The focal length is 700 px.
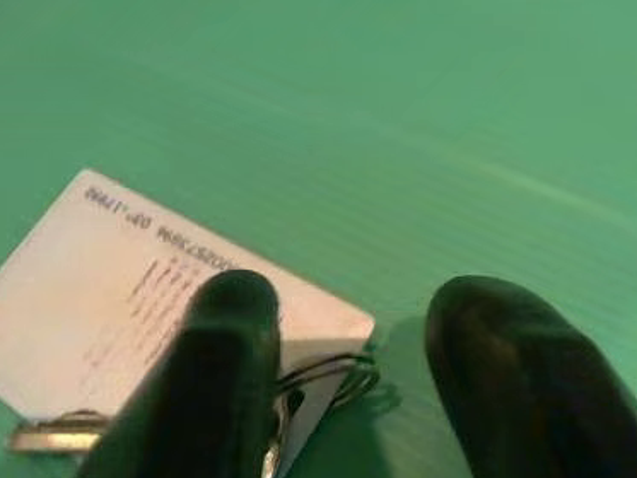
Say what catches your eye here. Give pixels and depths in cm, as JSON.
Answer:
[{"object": "white card", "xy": [128, 303], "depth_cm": 14.9}, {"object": "keys", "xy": [60, 437], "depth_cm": 13.5}]

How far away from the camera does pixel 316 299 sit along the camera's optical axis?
0.456 ft

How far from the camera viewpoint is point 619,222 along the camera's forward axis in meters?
0.139

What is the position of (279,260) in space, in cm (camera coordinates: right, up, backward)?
(-0.9, -0.5, -14.9)

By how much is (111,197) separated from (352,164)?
0.058 meters

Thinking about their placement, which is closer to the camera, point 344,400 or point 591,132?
point 344,400

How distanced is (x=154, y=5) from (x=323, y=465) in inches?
5.65

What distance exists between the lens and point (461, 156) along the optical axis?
0.505 feet

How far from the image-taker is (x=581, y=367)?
7.2 centimetres

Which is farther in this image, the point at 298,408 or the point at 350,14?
the point at 350,14

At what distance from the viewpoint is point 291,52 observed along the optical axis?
0.181 metres

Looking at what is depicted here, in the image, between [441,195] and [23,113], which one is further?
[23,113]

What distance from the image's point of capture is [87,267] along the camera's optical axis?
15.7 cm

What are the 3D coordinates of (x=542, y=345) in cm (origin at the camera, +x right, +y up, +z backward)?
(2.5, -1.2, -7.7)

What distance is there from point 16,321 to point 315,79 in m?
0.091

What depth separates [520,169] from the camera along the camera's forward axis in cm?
14.9

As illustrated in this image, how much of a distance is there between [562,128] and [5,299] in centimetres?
13.1

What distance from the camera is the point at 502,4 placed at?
17.4 cm
